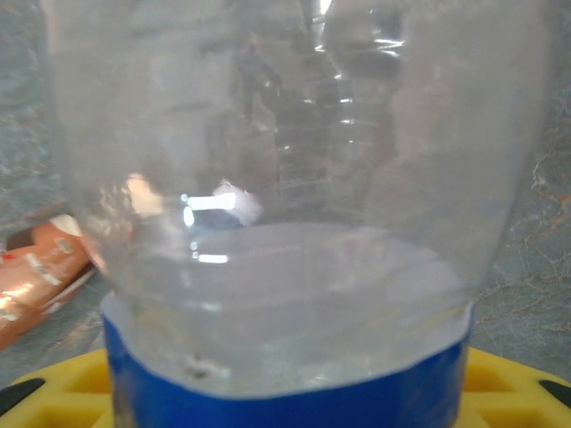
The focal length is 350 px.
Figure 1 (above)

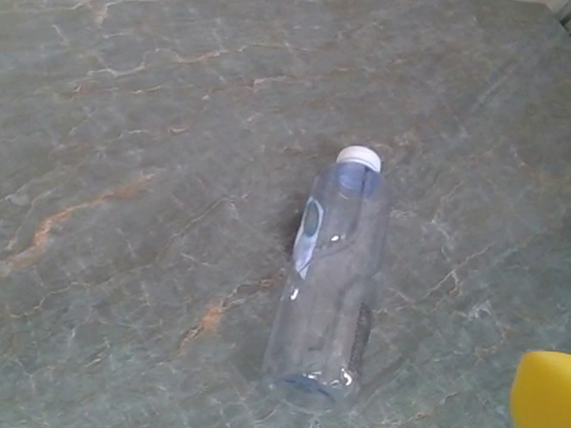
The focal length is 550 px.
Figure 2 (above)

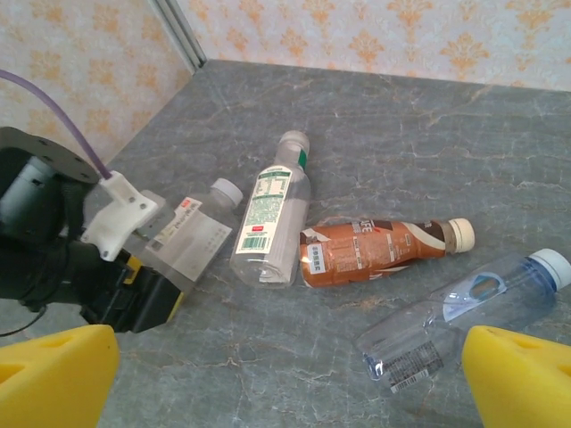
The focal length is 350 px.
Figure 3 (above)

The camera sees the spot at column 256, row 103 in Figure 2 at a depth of 17.2 inches.
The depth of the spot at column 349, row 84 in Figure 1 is 10.7 inches.
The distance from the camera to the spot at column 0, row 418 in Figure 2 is 10.4 inches.
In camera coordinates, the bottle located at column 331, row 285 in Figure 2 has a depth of 12.5 inches.
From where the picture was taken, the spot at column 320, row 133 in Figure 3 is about 19.9 inches away.
